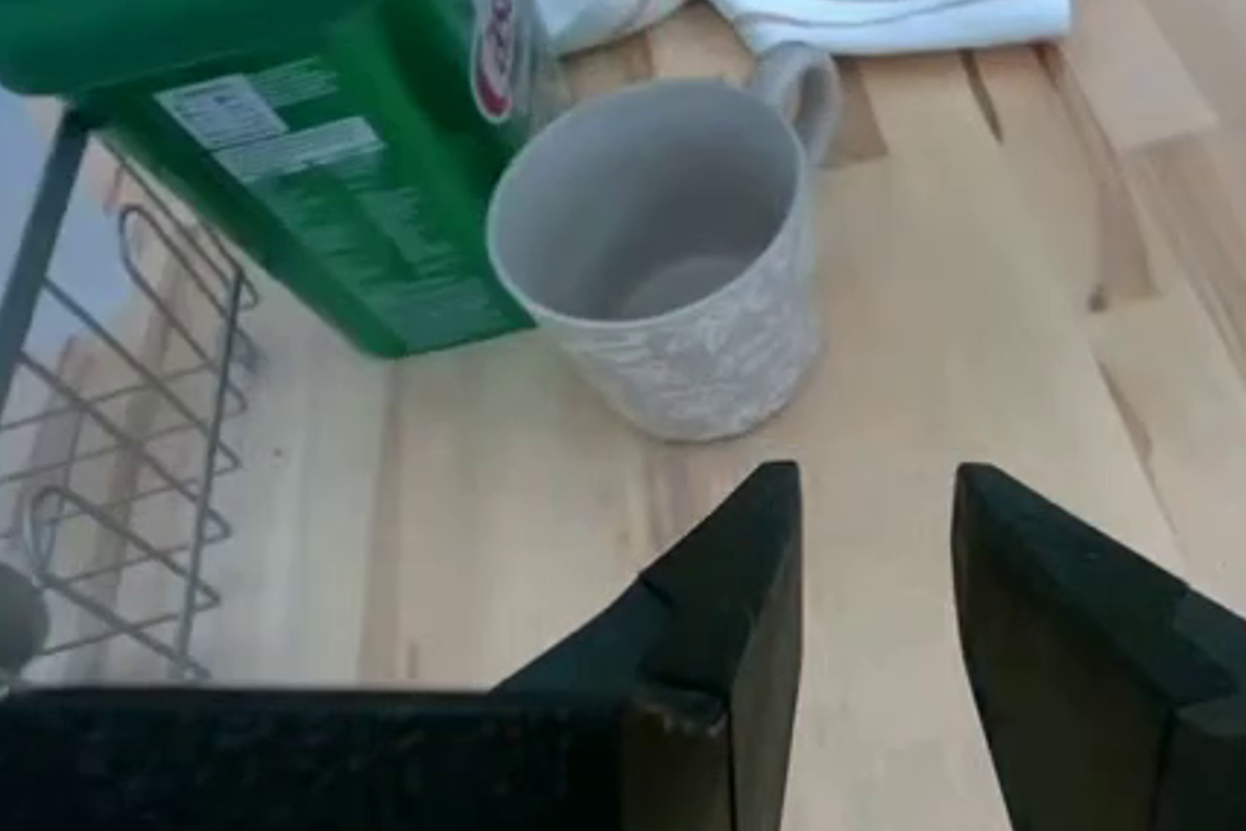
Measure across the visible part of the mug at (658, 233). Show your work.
True size: about 12.2 cm
Edges: (644, 429), (670, 79)
Apparent size = sqrt((670 - 644)^2 + (429 - 79)^2) = 351 px
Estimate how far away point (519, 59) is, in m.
0.336
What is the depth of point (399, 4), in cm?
26.8
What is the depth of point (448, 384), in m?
0.389
